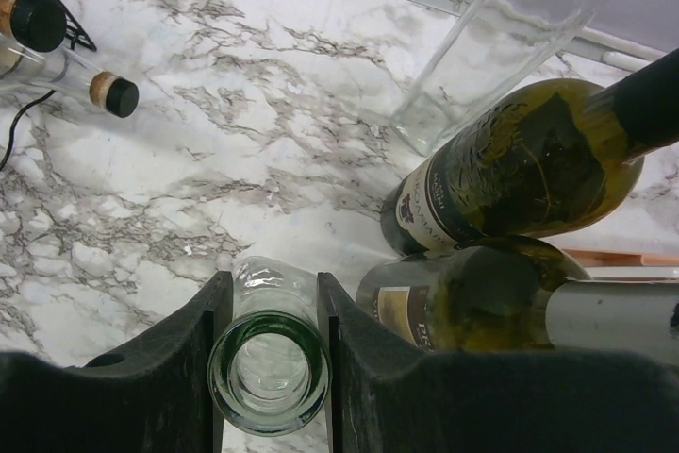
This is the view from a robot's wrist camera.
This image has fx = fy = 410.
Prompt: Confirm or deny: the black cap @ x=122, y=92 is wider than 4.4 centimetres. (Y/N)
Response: N

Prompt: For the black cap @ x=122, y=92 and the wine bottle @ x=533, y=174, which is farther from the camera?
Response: the black cap

